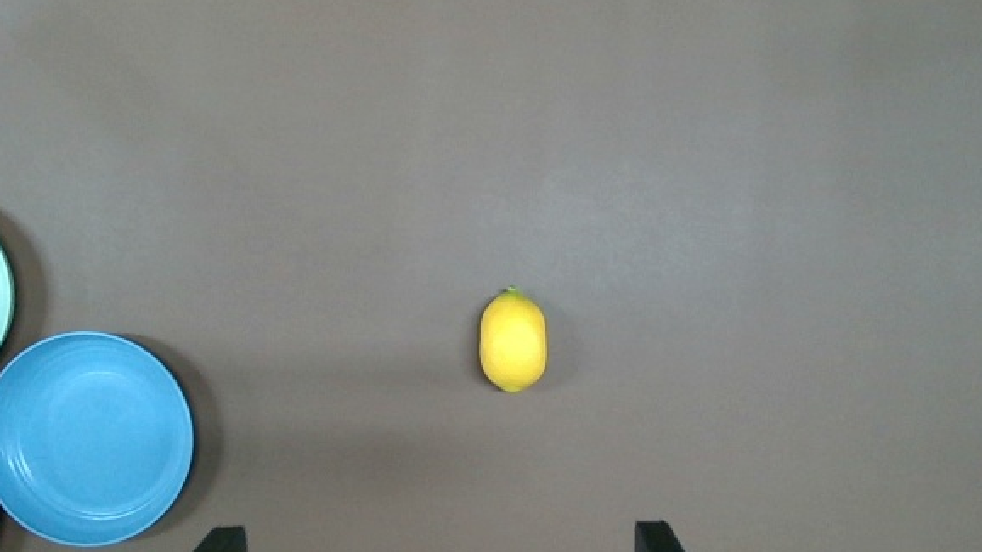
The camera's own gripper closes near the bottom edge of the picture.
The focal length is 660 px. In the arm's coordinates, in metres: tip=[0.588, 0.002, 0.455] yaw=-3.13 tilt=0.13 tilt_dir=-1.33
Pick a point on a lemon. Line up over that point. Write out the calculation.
Lemon: at (515, 338)
Where the gripper would land: (484, 366)
Error right in the picture ≈ 0.027 m
Error up in the picture ≈ 0.026 m
Picture right, in the arm's axes = (cos(yaw), sin(yaw)) = (cos(-3.13), sin(-3.13)) = (-1.000, -0.012)
Picture up, in the arm's axes = (-sin(yaw), cos(yaw)) = (0.012, -1.000)
Move = error right × picture right + error up × picture up = 0.027 × (-1.000, -0.012) + 0.026 × (0.012, -1.000) = (-0.027, -0.026) m
Target = tip + move = (0.588, 0.002) + (-0.027, -0.026) = (0.561, -0.024) m
Distance to move = √((-0.027)² + (-0.026)²) = 0.037 m
Lined up before moving (within 0.02 m)? 0.037 ≥ 0.02, so no
